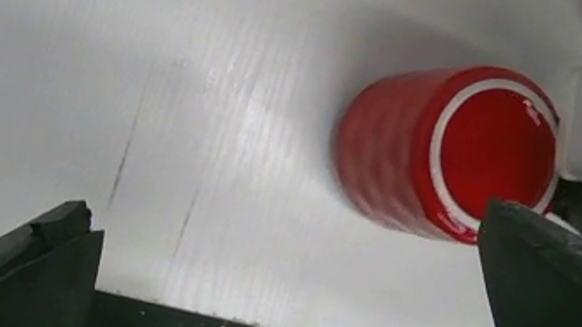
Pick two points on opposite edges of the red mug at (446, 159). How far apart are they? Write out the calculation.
True span ≈ 7.3 cm
Edge pixels: (446, 69), (446, 238)
Apparent span = 238 − 69 = 169 px
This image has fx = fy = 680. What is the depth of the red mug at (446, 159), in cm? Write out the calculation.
Depth = focal length × true span / apparent span = 680 × 7.3 / 169 = 29.4 cm
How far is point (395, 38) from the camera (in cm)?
37.7
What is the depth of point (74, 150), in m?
0.337
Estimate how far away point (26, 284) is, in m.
0.110
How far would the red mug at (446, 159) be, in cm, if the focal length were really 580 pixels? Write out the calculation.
Depth = focal length × true span / apparent span = 580 × 7.3 / 169 = 25.1 cm
